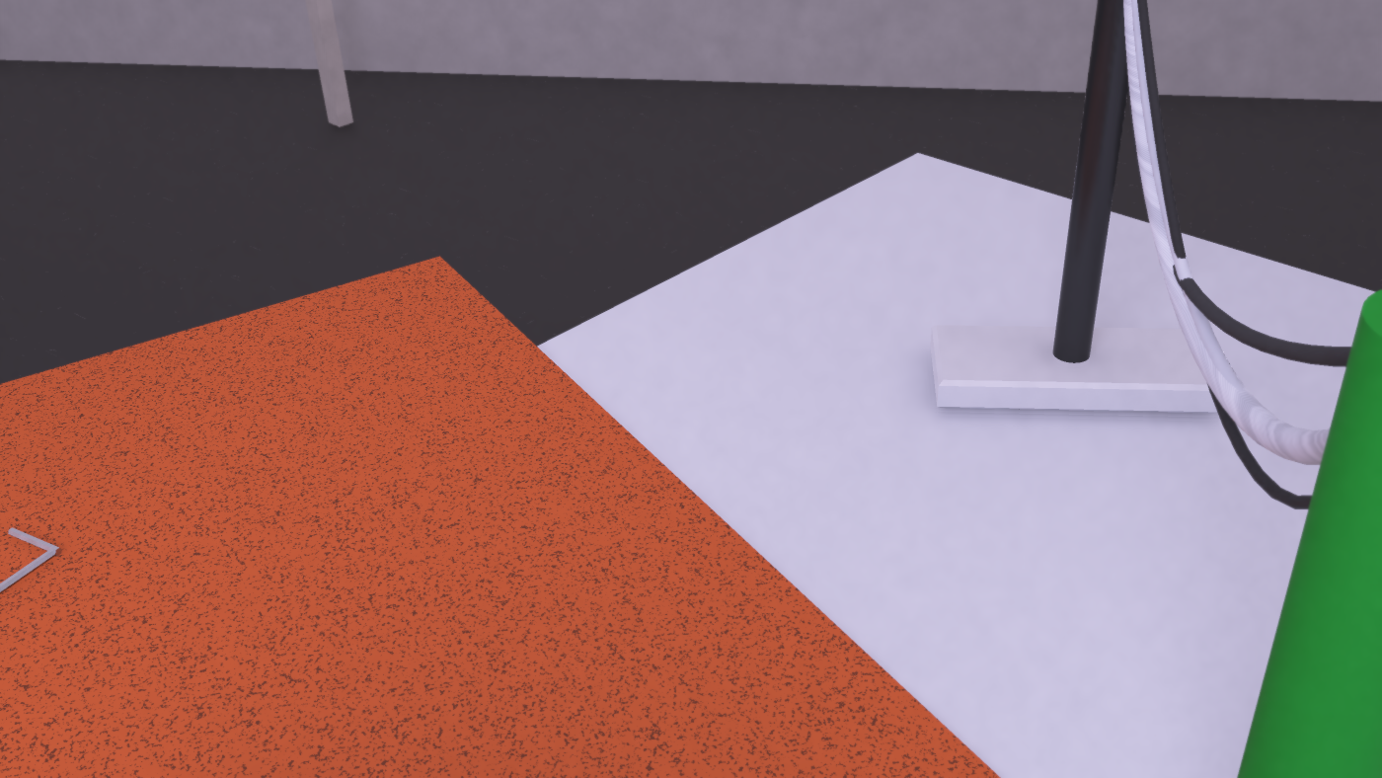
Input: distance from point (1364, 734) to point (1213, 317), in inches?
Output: 5.5
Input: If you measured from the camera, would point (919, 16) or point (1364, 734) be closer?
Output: point (1364, 734)
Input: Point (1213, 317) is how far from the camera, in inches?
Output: 15.1
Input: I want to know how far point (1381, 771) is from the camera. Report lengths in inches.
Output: 11.3
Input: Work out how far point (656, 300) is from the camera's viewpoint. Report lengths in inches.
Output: 27.7
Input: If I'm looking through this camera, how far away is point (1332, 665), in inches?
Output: 10.8
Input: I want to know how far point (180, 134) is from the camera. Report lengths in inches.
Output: 102.4
